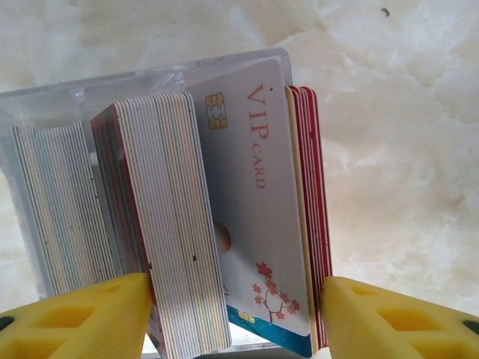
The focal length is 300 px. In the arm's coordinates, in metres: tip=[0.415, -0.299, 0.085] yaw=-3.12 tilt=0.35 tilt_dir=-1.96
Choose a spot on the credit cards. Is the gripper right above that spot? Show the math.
Credit cards: at (254, 209)
Where the gripper would land: (231, 270)
Offset right in the picture ≈ 0.006 m
Offset up in the picture ≈ 0.025 m
Picture right, in the arm's axes = (cos(yaw), sin(yaw)) = (cos(-3.12), sin(-3.12)) = (-1.000, -0.022)
Picture up, in the arm's axes = (-sin(yaw), cos(yaw)) = (0.022, -1.000)
Move = offset right × picture right + offset up × picture up = 0.006 × (-1.000, -0.022) + 0.025 × (0.022, -1.000) = (-0.005, -0.025) m
New position = tip + move = (0.415, -0.299) + (-0.005, -0.025) = (0.410, -0.324) m
Length of the move = √((-0.005)² + (-0.025)²) = 0.025 m
Lined up (within 0.02 m)? 0.025 ≥ 0.02, so no
